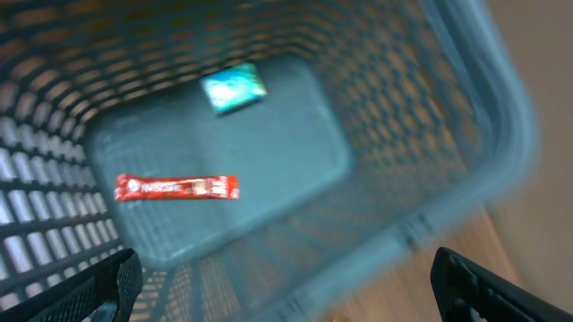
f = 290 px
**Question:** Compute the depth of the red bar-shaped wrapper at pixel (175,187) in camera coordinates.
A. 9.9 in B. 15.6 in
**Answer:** B

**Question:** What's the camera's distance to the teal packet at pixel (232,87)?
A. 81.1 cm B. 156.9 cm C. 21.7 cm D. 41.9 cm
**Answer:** D

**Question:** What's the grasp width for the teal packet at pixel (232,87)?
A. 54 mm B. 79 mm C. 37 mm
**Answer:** B

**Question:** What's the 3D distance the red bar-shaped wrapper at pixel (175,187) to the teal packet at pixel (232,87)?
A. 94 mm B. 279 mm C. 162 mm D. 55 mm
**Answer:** C

